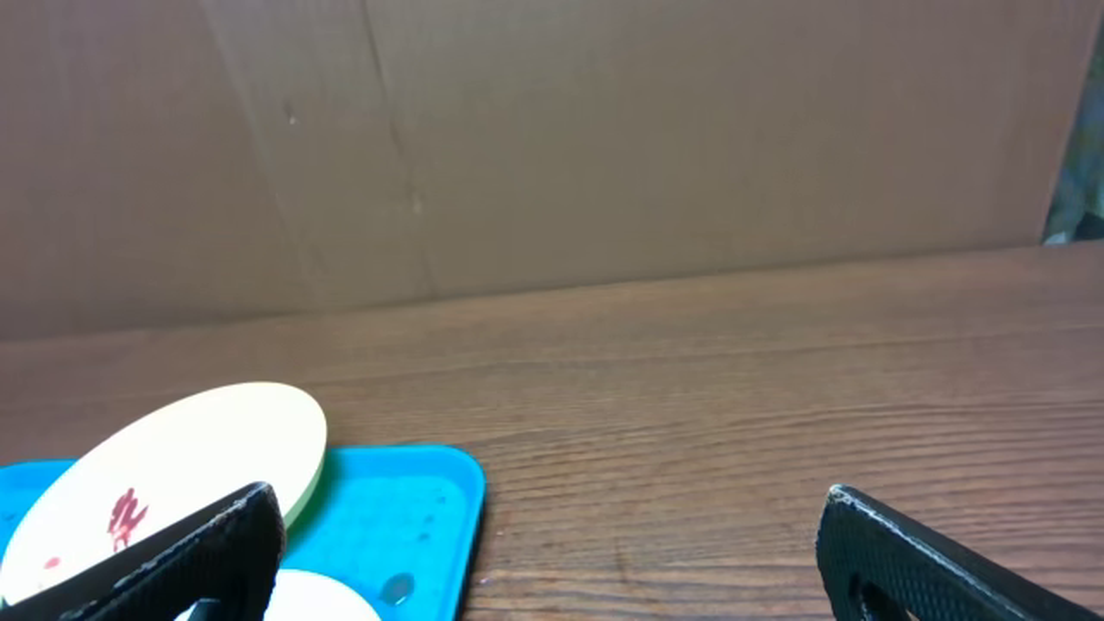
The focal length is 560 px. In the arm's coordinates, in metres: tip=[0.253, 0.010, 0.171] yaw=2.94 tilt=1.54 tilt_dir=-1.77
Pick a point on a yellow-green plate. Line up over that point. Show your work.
Yellow-green plate: at (192, 451)
Going straight down, the gripper lands: below the picture
Offset right in the picture ≈ -0.288 m
Offset up in the picture ≈ 0.252 m
Picture right, in the arm's axes = (cos(yaw), sin(yaw)) = (cos(2.94), sin(2.94)) = (-0.980, 0.200)
Picture up, in the arm's axes = (-sin(yaw), cos(yaw)) = (-0.200, -0.980)
Move = offset right * picture right + offset up * picture up = -0.288 * (-0.980, 0.200) + 0.252 * (-0.200, -0.980) = (0.232, -0.305) m
Target = tip + move = (0.253, 0.010) + (0.232, -0.305) = (0.485, -0.295) m
Distance to move = sqrt(0.232^2 + (-0.305)^2) = 0.383 m
Lined up to begin with (within 0.02 m)? 0.383 >= 0.02, so no
